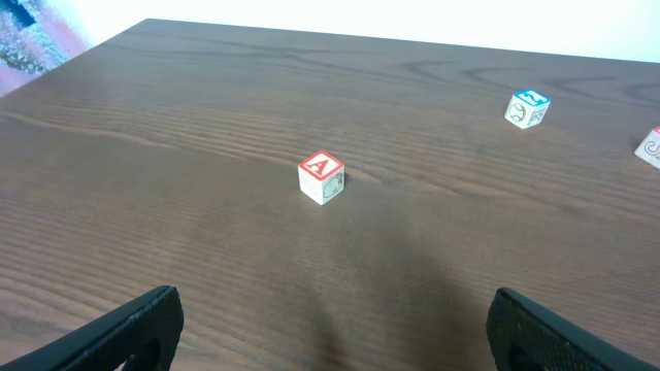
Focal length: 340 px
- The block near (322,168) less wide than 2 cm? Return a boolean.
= false
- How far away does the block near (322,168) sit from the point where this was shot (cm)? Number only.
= 28.8
